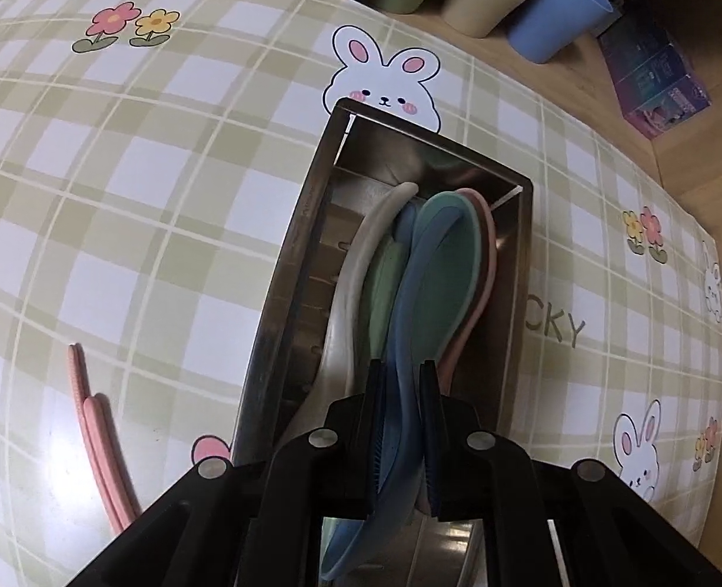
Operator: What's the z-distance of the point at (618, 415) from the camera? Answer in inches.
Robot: ~7.5 in.
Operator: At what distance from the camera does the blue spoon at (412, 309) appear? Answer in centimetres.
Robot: ~13.8 cm.
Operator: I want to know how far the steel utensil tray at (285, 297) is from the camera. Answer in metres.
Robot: ~0.111 m.
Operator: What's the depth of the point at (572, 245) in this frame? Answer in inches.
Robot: ~8.1 in.
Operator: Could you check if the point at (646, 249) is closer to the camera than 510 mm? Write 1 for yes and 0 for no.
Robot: 1
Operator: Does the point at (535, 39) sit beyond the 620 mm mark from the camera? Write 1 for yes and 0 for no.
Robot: 0
